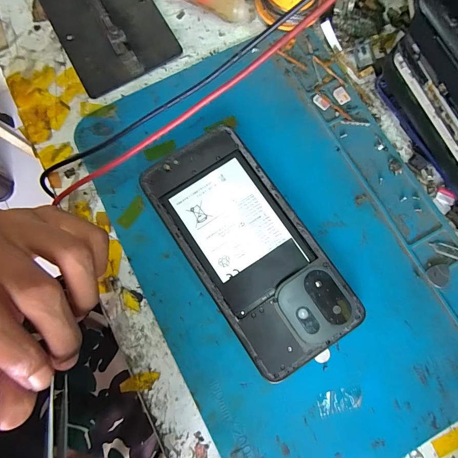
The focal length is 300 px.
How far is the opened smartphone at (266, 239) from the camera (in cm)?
19.5
